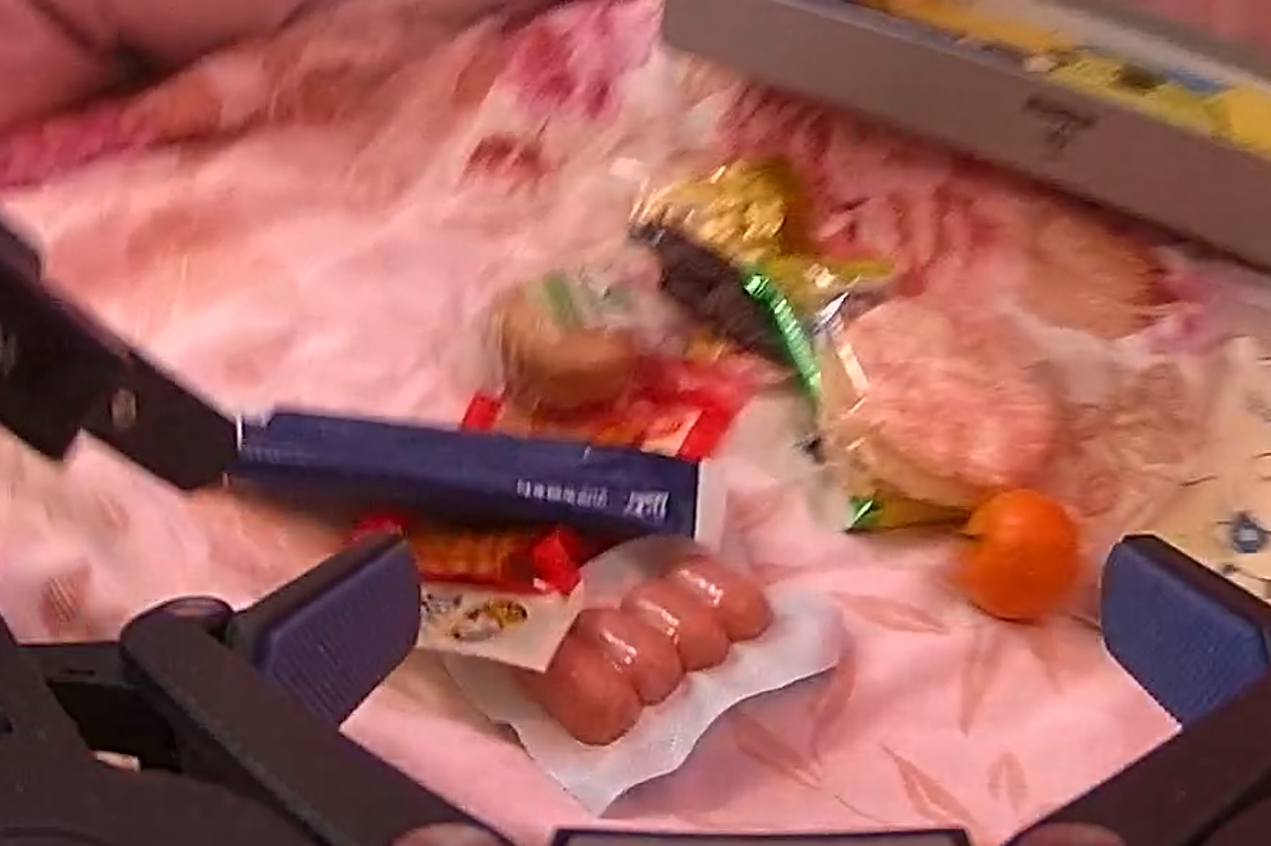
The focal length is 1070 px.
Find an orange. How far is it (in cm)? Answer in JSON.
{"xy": [1022, 551], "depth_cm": 26.6}
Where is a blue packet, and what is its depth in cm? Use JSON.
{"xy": [481, 469], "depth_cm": 27.2}
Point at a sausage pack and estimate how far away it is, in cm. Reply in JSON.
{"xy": [660, 641], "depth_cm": 23.8}
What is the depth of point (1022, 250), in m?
0.368
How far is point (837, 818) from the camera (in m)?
0.214
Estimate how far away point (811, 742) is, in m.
0.235
